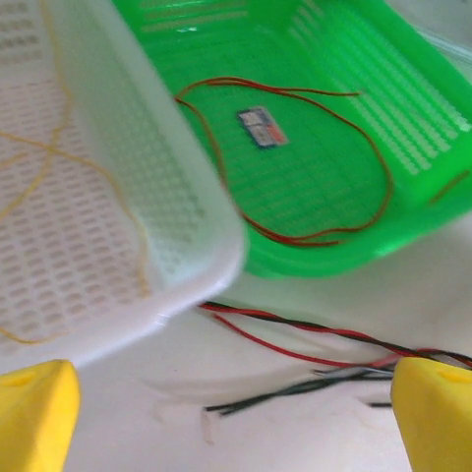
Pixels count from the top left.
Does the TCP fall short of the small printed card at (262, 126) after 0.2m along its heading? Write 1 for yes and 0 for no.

1

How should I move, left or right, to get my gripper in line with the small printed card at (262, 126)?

The lateral correction needed for the small printed card at (262, 126) is to the right.

